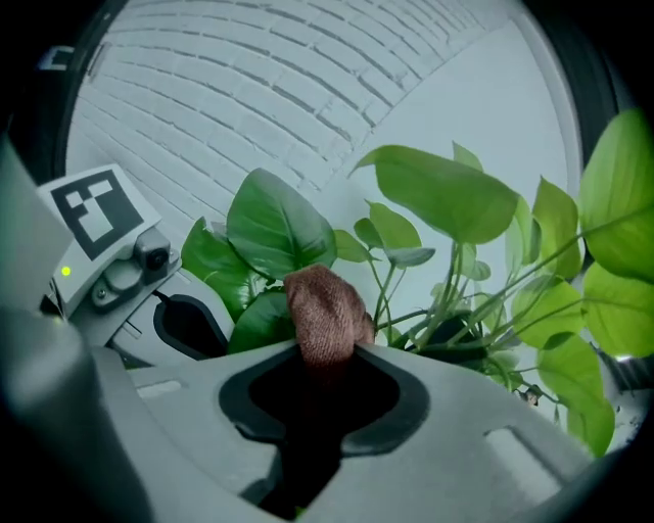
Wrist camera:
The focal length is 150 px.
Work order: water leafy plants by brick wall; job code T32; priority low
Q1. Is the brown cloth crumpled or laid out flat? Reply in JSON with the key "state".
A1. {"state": "crumpled"}

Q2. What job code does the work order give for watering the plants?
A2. The job code is T32.

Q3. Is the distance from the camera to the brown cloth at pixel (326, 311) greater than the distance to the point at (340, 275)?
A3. No.

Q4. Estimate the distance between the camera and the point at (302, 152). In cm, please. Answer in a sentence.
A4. I'd estimate 29.0 centimeters.

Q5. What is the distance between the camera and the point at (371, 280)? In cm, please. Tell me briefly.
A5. 47.2 centimeters or so.

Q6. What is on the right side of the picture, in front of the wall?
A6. It is a plant with broad green leaves on long stems.

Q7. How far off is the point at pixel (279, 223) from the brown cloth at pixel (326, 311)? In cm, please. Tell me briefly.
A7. 11.9 centimeters or so.

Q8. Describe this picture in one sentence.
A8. A pale gripper with dark-edged openings is seen close up with a bunched brown cloth at its centre, in front of green leafy plants and a white brick wall.

